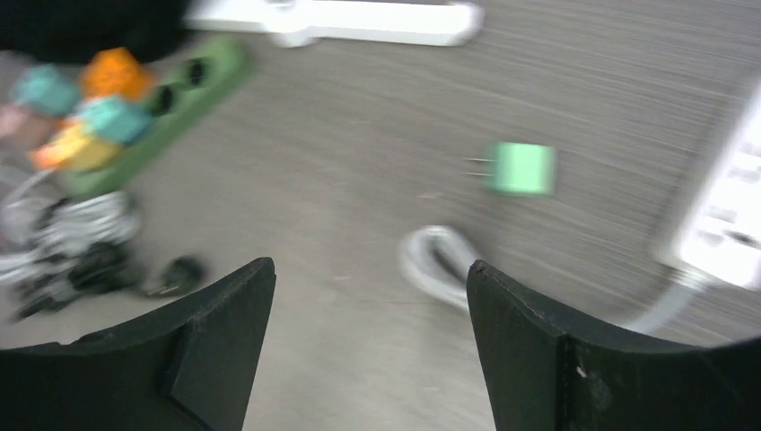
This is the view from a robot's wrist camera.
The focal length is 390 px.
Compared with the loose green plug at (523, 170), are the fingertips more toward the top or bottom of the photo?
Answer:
bottom
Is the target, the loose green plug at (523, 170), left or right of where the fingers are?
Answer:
right
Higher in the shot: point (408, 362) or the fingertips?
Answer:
the fingertips
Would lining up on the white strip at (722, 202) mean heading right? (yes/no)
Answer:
yes
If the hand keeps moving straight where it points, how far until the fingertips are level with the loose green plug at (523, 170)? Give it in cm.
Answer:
approximately 14.6 centimetres
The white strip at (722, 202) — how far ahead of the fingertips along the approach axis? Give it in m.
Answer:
approximately 0.096 metres
